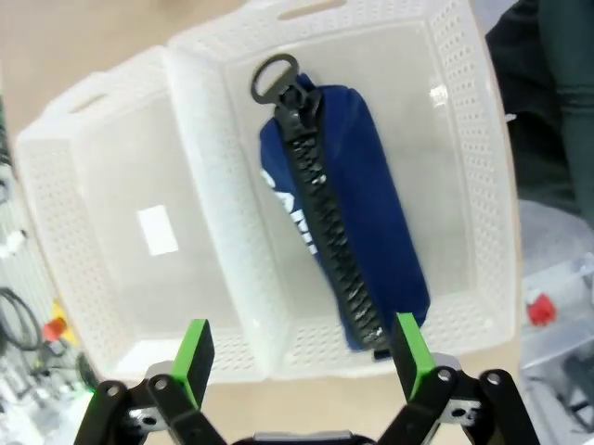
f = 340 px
Measured from the camera, point [500, 182] is 20.3 cm away.
Measured from the camera, point [419, 134] is 26.5 cm away.
Measured from the camera, point [553, 312] is 115.2 cm away.
Measured from the camera, point [264, 405] is 37.9 cm away.
Measured from the camera, point [237, 54] is 25.4 cm away.
Measured from the camera, point [225, 364] is 30.1 cm away.
Point [233, 95] appears at a camera distance of 27.9 cm.
